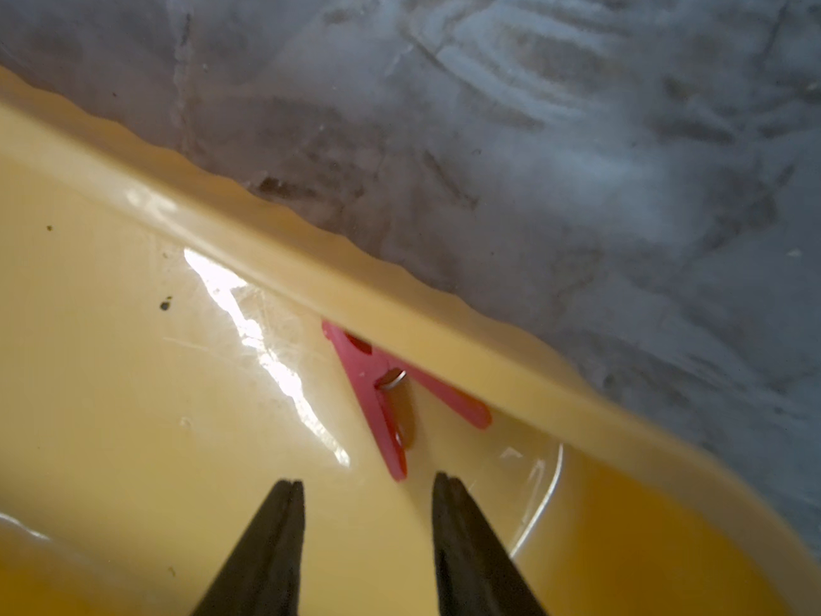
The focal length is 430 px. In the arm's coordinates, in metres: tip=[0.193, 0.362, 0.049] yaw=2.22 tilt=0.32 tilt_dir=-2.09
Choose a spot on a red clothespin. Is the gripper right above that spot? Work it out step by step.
Red clothespin: pixel (376, 370)
Where the gripper would land: (384, 434)
Offset right in the picture ≈ -0.002 m
Offset up in the picture ≈ 0.019 m
Picture right, in the arm's axes = (cos(yaw), sin(yaw)) = (cos(2.22), sin(2.22)) = (-0.605, 0.797)
Picture up, in the arm's axes = (-sin(yaw), cos(yaw)) = (-0.797, -0.605)
Move = offset right × picture right + offset up × picture up = -0.002 × (-0.605, 0.797) + 0.019 × (-0.797, -0.605) = (-0.014, -0.013) m
New position = tip + move = (0.193, 0.362) + (-0.014, -0.013) = (0.179, 0.349) m
Length of the move = √((-0.014)² + (-0.013)²) = 0.019 m
Lined up (within 0.02 m)? 0.019 < 0.02, so yes
